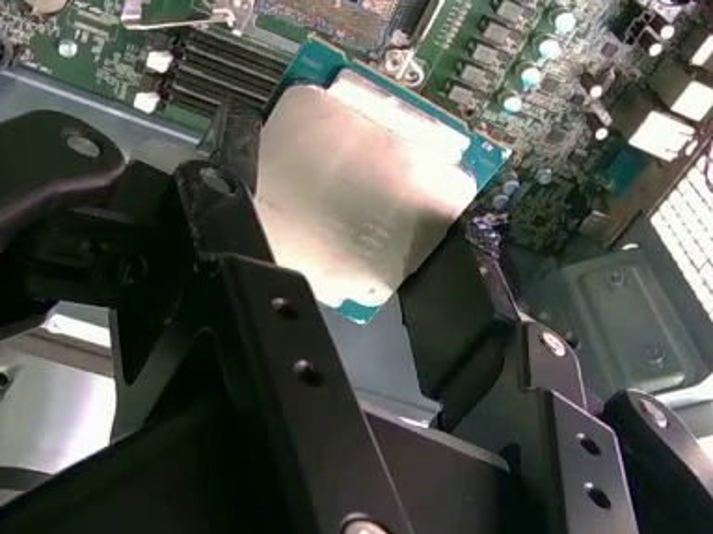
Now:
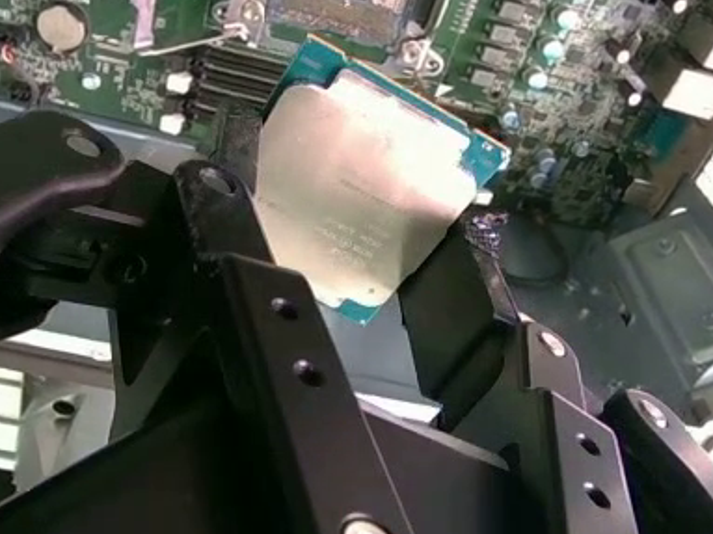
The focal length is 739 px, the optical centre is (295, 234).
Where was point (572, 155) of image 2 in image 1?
[535, 181]
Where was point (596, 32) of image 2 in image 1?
[573, 64]
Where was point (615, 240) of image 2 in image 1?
[567, 268]
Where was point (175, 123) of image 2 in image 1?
[150, 102]
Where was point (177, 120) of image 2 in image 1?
[152, 98]
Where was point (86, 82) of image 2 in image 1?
[62, 49]
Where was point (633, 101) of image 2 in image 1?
[600, 135]
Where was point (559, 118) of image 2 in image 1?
[527, 143]
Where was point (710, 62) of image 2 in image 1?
[677, 107]
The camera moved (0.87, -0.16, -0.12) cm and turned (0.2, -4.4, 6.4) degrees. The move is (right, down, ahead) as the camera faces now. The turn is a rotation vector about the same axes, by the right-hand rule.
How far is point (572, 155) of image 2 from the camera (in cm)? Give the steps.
Match in image 1: (535, 181)
Lens distortion: small
Without the rotation = (535, 181) rotated by (-0.2, 4.4, -6.4) degrees = (592, 152)
Disparity in x = 592 − 572 = 20 px
Pixels from centre = 592 − 295 = 297 px
Depth = (focal length × move right − pixels from centre × move ahead) / disparity = (739 × 0.87 − 297 × (-0.12)) / 20 = (642.93 − (-35.64)) / 20 = 678.57 / 20 = 33.9 cm
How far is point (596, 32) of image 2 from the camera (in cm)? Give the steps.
Match in image 1: (573, 64)
Lens distortion: small
Without the rotation = (573, 64) rotated by (-0.2, 4.4, -6.4) degrees = (618, 27)
Disparity in x = 618 − 596 = 22 px
Pixels from centre = 618 − 295 = 323 px
Depth = (focal length × move right − pixels from centre × move ahead) / disparity = (739 × 0.87 − 323 × (-0.12)) / 22 = (642.93 − (-38.76)) / 22 = 681.69 / 22 = 31.0 cm
